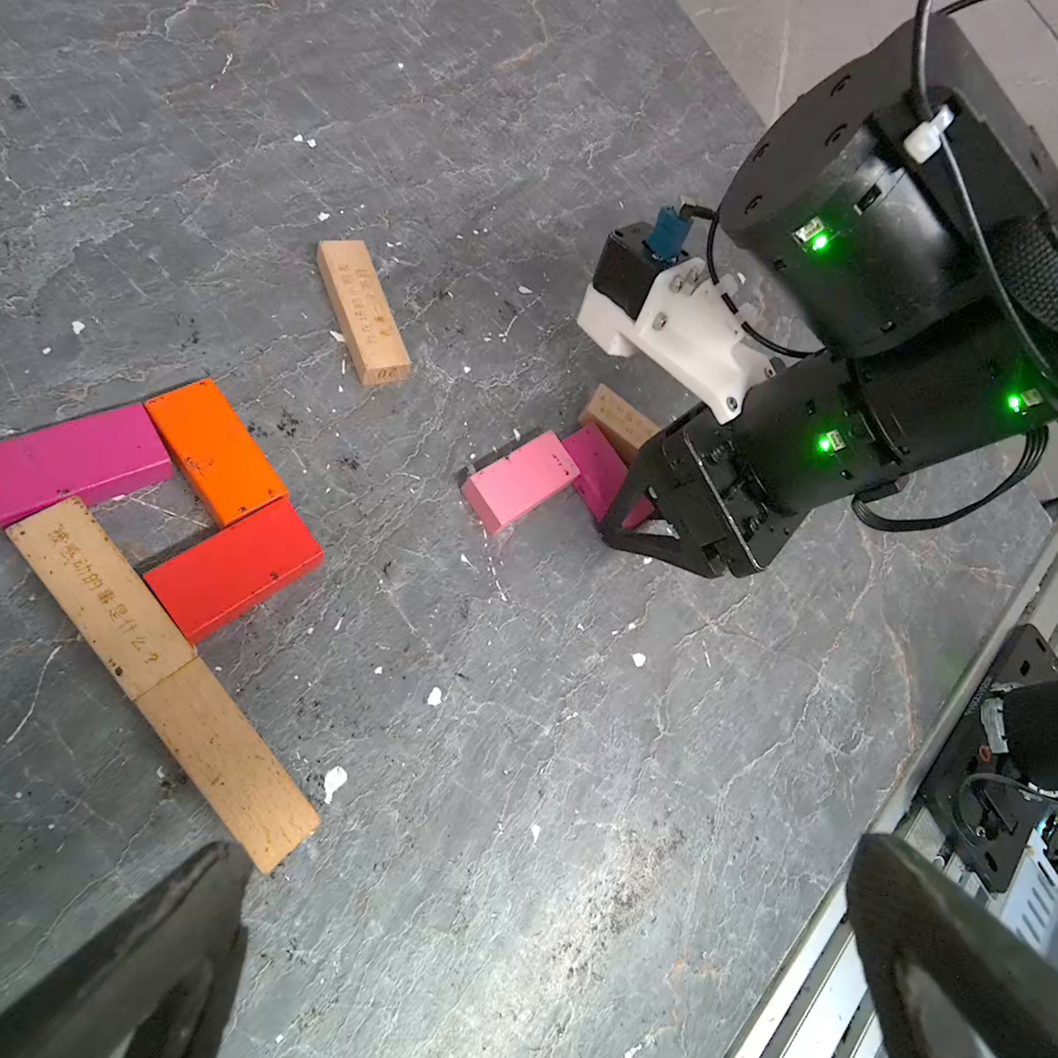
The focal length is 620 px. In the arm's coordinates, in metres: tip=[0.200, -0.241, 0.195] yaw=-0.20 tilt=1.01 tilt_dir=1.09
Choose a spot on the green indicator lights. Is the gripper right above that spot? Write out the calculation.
Green indicator lights: at (819, 241)
Spot straight below the gripper: (363, 883)
Error right in the picture ≈ 0.079 m
Error up in the picture ≈ 0.156 m
Picture right, in the arm's axes = (cos(yaw), sin(yaw)) = (cos(-0.20), sin(-0.20)) = (0.980, -0.199)
Picture up, in the arm's axes = (-sin(yaw), cos(yaw)) = (0.199, 0.980)
Move = error right · picture right + error up · picture up = 0.079 · (0.980, -0.199) + 0.156 · (0.199, 0.980) = (0.108, 0.137) m
Goal = tip + move = (0.200, -0.241) + (0.108, 0.137) = (0.308, -0.104) m
Distance to move = √(0.108² + 0.137²) = 0.174 m
Lined up (within 0.02 m)? 0.174 ≥ 0.02, so no
